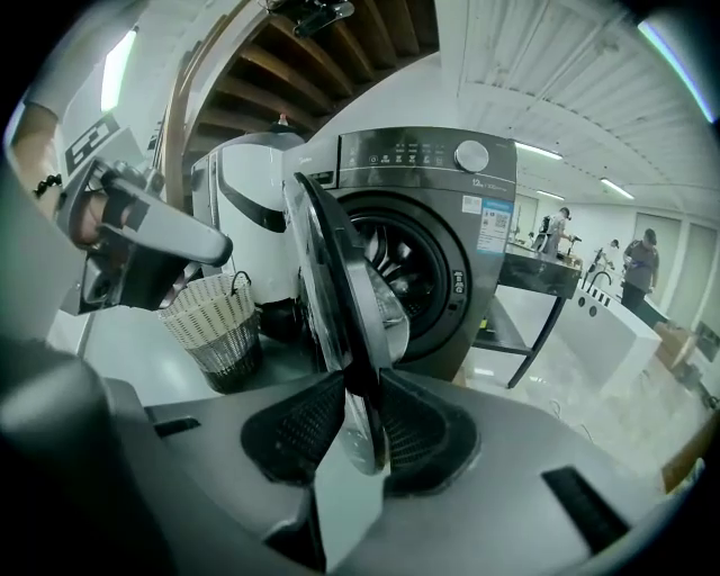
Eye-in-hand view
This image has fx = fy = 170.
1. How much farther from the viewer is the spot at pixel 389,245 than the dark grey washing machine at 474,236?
13 centimeters
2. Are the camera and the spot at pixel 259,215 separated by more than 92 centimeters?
No
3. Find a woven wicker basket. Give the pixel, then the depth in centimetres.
212,320, 46 centimeters
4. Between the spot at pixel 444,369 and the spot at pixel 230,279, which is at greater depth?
The spot at pixel 230,279
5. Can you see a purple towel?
No
